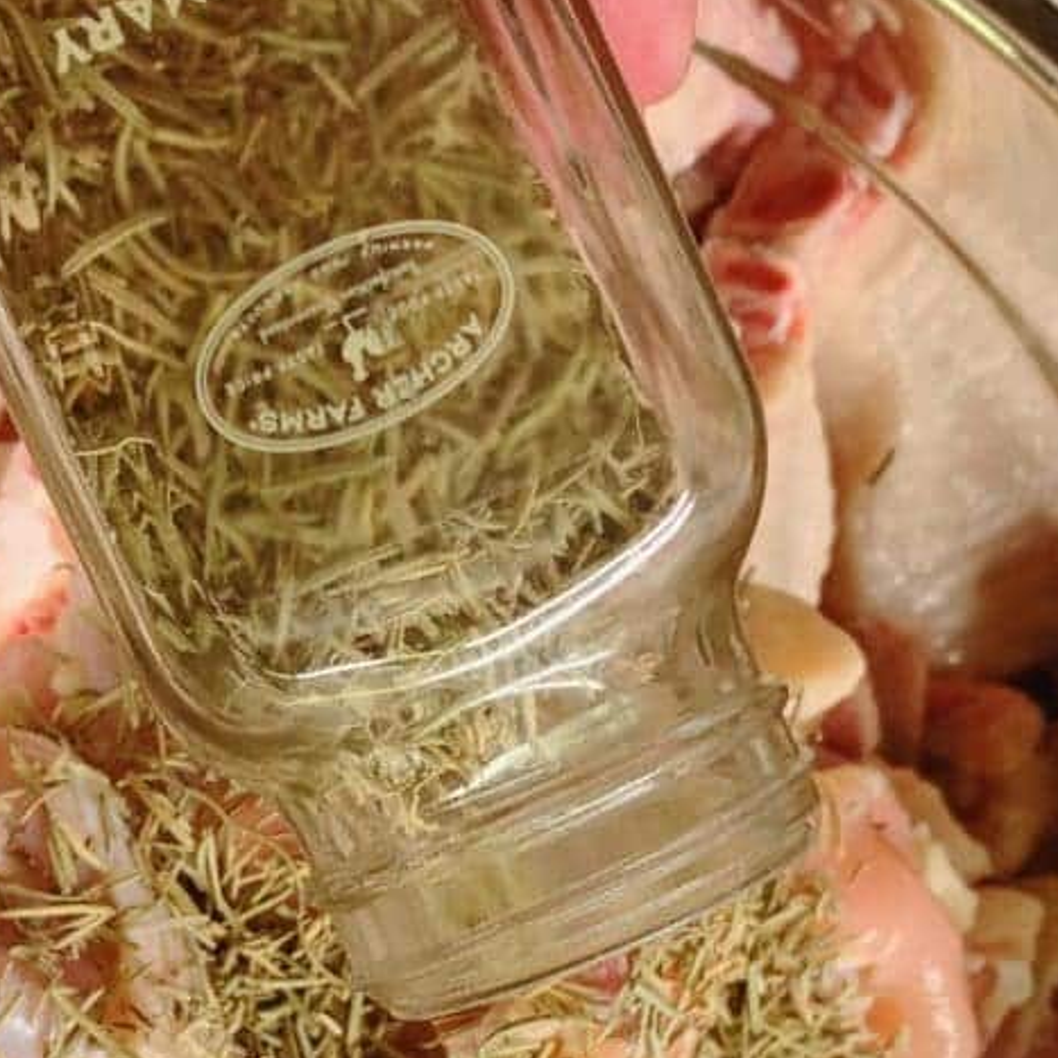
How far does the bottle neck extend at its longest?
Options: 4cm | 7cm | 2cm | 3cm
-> 4cm
